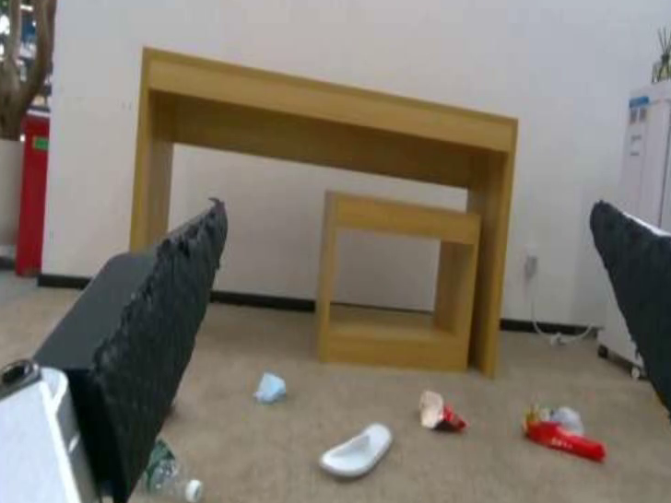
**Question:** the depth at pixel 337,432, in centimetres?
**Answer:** Roughly 120.0 cm.

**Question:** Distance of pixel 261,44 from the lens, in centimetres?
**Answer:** Estimated at 206.9 cm.

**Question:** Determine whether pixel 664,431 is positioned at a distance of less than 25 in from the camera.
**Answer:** no

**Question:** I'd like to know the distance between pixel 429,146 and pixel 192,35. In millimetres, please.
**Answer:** About 1145 mm.

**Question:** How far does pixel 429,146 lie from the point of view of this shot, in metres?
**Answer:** It's roughly 1.895 m from the lens.

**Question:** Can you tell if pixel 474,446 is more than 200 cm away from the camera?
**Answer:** no

